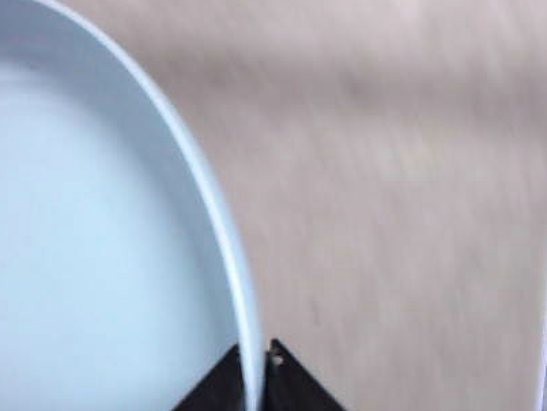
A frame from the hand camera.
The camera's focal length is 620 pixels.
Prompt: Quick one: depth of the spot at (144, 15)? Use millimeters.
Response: Roughly 633 millimeters.

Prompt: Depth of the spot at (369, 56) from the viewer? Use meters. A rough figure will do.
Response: About 0.55 meters.

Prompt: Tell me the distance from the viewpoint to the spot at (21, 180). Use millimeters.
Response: Somewhere near 177 millimeters.

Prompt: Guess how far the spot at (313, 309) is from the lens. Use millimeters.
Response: Approximately 369 millimeters.

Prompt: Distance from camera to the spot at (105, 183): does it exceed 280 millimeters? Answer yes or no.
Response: no

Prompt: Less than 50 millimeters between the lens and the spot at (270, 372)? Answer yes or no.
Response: no

